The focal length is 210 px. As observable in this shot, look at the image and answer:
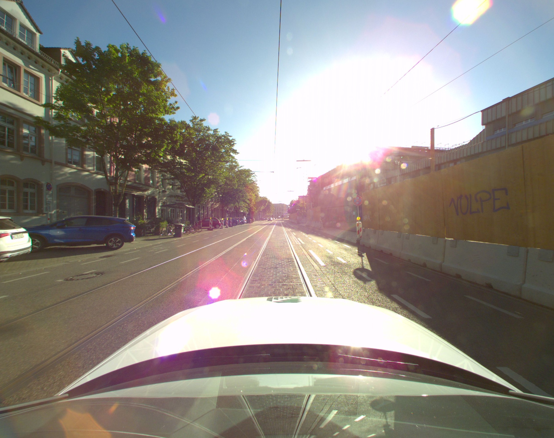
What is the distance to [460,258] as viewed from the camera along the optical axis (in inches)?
219

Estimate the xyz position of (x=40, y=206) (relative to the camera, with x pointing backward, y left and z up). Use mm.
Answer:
(-12450, 14461, 640)

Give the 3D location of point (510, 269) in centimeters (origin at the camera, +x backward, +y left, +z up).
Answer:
(-434, -480, -106)

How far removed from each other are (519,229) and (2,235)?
1297 centimetres

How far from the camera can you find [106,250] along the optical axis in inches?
400

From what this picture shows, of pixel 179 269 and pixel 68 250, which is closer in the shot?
pixel 179 269

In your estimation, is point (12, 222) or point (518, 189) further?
point (12, 222)

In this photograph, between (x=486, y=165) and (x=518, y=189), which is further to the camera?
(x=486, y=165)

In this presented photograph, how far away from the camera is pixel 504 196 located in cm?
446

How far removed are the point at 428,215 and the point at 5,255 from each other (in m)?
12.8

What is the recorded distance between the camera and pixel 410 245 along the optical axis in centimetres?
767

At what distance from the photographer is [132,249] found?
10.8 metres

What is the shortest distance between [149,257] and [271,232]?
1391cm

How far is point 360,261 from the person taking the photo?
7.39 metres

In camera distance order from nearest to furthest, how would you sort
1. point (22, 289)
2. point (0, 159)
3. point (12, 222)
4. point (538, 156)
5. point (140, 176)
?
point (538, 156) → point (22, 289) → point (12, 222) → point (0, 159) → point (140, 176)

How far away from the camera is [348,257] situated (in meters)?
8.06

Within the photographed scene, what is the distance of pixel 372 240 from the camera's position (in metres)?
10.7

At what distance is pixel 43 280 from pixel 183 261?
10.8ft

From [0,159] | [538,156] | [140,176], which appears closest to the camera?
[538,156]

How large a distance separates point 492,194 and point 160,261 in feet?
30.7

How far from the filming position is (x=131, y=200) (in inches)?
794

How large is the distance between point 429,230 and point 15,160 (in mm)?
20042

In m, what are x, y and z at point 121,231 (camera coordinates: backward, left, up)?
(-10.41, 7.99, -0.70)
